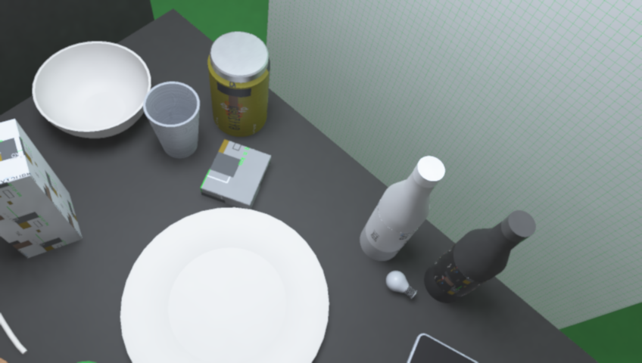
camera range to the bottle at pixel <401, 211>: 59 cm
the spot at <272, 326> vs the box at pixel <32, 197> closest: The box at pixel <32, 197>
farthest of the bowl at pixel <92, 89> and the spot at <202, 311>: The bowl at pixel <92, 89>
the plate at pixel <225, 293> camera range: 67 cm
true distance the spot at <272, 326> to the spot at <170, 134>: 29 cm
range to the spot at <170, 134>: 68 cm
line length the bottle at pixel <401, 211> to the bowl at pixel <92, 89>: 52 cm
nearer of the spot at <230, 271> and the spot at <620, 202>: The spot at <230, 271>
